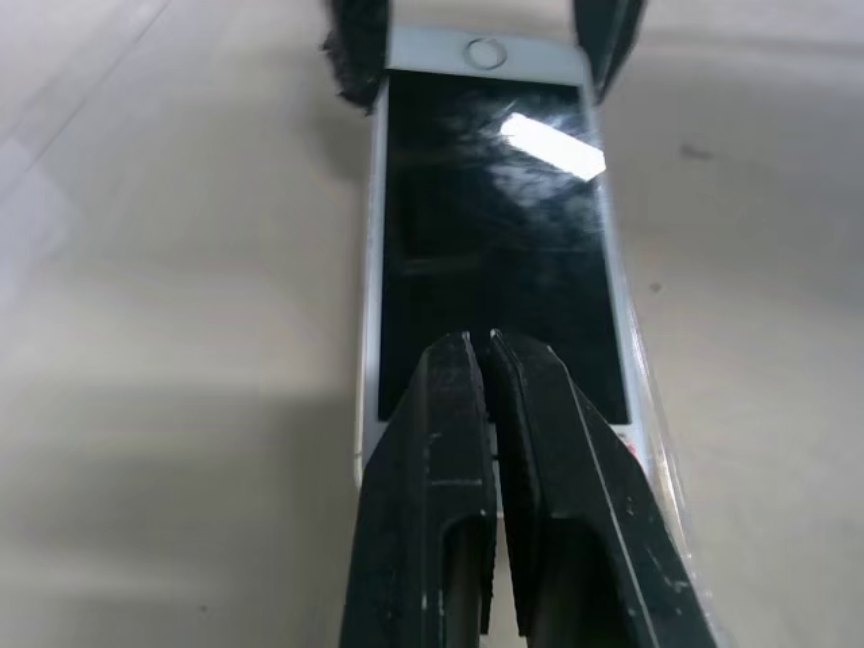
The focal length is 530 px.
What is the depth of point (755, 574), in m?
0.099
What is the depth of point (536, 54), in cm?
13.8
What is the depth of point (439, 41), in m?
0.137
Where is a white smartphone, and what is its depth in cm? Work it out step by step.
Pixel: (490, 228)
Edge pixels: (366, 252), (616, 242)
Span in the image = sqrt((616 - 366)^2 + (252 - 242)^2) = 250 px
Actual span ≈ 5.6 cm
Distance = focal length * actual span / span in the image = 530 * 5.6 / 250 = 11.9 cm
